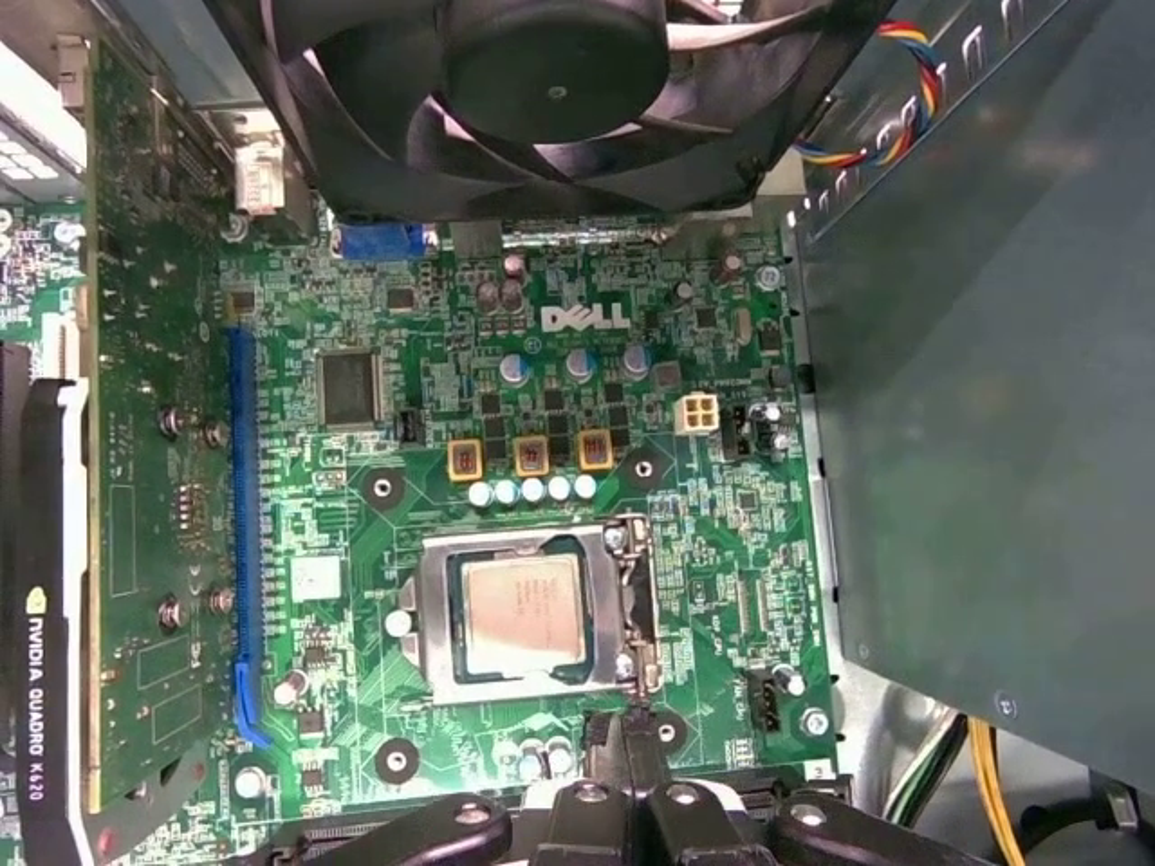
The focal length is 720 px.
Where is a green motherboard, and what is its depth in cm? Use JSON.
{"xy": [515, 433], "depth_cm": 20.7}
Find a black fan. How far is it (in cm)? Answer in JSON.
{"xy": [455, 85], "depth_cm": 11.4}
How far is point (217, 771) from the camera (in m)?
0.191
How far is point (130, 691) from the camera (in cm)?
13.4
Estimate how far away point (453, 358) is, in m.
0.209
